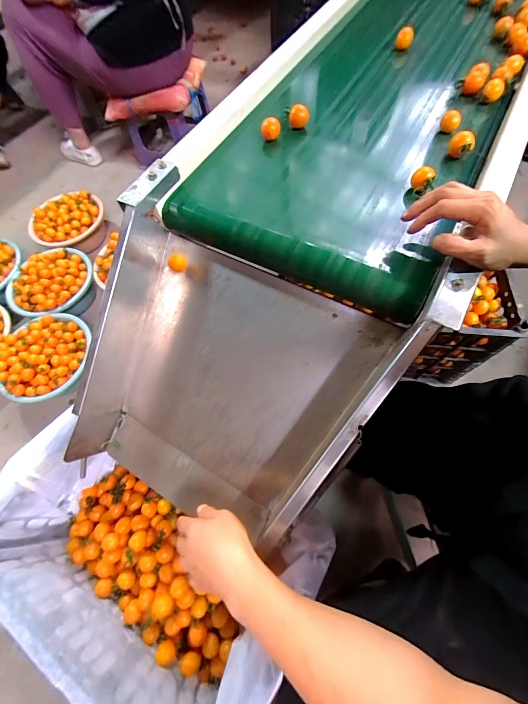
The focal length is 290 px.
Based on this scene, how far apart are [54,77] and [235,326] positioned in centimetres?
133.6

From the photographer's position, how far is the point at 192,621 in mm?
508

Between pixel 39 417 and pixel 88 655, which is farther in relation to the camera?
pixel 39 417

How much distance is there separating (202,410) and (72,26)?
1.233 metres

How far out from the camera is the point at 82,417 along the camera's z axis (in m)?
0.450

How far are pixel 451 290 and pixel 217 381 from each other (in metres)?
0.320

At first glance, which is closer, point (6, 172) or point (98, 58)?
point (98, 58)

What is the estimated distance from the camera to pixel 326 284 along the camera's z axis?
404 millimetres

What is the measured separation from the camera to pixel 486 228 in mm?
305

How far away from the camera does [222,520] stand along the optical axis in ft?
1.126

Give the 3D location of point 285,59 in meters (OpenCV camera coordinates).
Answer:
(0.045, -0.614, 0.614)

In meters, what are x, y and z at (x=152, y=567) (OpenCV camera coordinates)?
(-0.203, 0.392, 0.532)

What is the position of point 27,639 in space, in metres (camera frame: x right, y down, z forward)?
(-0.324, 0.395, 0.402)

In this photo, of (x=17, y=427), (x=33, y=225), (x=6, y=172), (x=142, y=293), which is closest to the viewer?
(x=142, y=293)

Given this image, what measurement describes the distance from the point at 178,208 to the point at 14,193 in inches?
49.59

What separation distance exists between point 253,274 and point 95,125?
5.244 ft

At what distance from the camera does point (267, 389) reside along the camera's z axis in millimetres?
419

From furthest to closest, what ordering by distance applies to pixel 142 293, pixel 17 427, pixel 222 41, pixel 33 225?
1. pixel 222 41
2. pixel 33 225
3. pixel 17 427
4. pixel 142 293

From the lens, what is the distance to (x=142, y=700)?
411mm

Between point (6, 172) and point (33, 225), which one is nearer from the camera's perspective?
point (33, 225)

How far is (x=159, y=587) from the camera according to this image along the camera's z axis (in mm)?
518

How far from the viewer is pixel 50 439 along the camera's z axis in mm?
509

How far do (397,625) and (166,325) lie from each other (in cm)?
47.7
